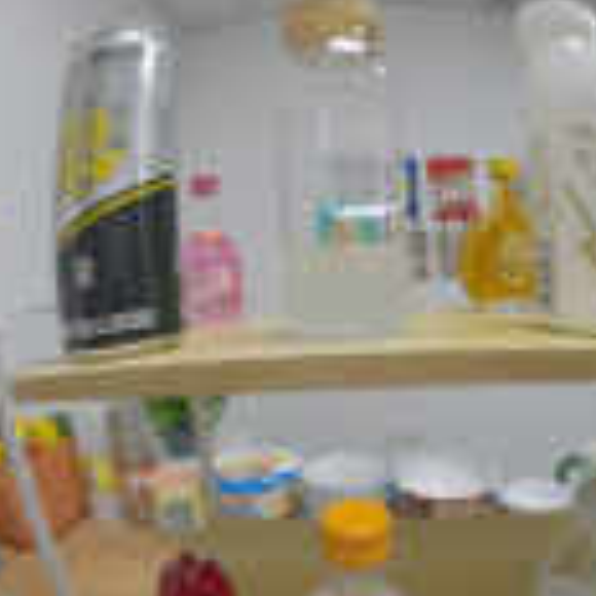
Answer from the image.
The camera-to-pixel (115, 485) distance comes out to 643 millimetres.
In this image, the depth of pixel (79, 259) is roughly 156 millimetres.
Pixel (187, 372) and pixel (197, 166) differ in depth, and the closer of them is pixel (187, 372).
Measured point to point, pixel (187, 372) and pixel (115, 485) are 630 millimetres apart.
